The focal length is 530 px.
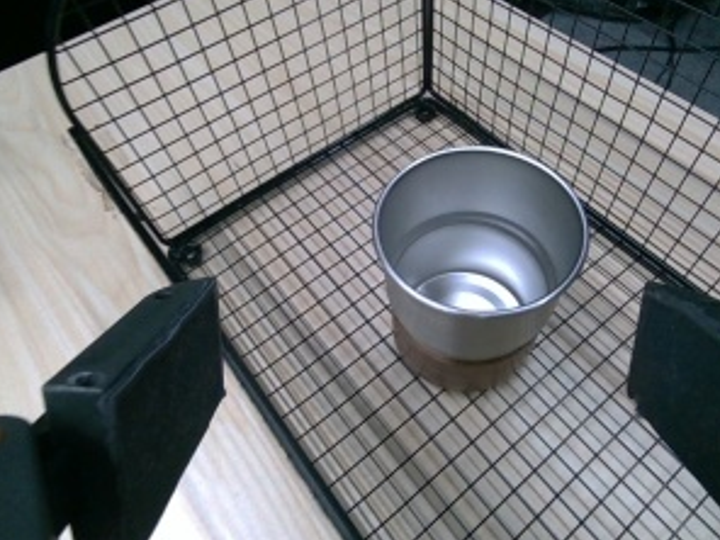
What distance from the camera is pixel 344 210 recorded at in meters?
0.32

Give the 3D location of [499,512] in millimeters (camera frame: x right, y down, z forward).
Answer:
(59, 103, 222)

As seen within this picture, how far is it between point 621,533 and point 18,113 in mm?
465

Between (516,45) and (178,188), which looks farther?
(516,45)

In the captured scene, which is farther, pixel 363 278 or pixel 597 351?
pixel 363 278

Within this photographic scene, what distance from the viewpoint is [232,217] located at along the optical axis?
323 millimetres

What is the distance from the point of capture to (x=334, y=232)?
31.0cm

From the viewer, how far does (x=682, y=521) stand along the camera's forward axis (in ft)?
0.70

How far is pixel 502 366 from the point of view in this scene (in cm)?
22.5

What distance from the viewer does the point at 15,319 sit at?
0.984 ft

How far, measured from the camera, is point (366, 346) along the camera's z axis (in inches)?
10.65

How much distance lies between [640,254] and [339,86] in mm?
231

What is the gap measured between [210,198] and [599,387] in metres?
0.25

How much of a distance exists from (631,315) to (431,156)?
0.449 ft

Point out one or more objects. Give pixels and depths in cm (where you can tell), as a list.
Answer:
- black wire basket (261, 122)
- silver metal cup (480, 251): 25.5 cm

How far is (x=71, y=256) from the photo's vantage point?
0.32m

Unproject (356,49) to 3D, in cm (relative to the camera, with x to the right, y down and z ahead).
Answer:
(-0.2, -16.8, 40.2)

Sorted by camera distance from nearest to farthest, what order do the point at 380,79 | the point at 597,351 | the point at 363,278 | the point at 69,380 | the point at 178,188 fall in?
the point at 69,380
the point at 597,351
the point at 363,278
the point at 178,188
the point at 380,79
